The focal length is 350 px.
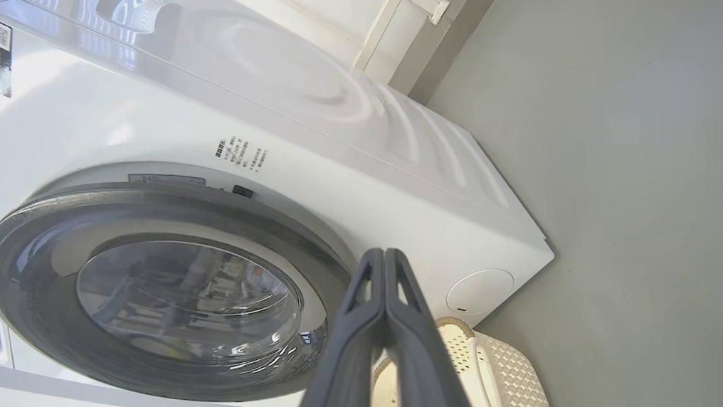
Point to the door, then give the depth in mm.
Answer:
(25,280), 360 mm

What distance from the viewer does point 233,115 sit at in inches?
12.52

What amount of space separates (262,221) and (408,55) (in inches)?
33.11

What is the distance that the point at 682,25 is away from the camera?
1.341ft

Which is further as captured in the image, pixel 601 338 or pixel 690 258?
pixel 601 338

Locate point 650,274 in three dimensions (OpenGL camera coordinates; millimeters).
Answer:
(318, -78, -365)

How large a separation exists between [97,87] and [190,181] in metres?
0.107

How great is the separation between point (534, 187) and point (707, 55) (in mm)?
265

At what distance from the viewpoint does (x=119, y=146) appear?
32.3cm

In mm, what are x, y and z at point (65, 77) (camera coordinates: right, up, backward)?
(-243, 103, -282)

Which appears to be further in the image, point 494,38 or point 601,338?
point 494,38

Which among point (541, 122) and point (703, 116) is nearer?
point (703, 116)

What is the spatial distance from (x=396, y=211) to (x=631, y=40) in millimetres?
431

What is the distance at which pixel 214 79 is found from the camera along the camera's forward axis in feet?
1.132

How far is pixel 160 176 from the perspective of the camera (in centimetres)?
33.3

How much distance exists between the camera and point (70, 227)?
0.327 metres

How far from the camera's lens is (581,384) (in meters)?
0.397

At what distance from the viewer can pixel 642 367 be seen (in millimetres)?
344
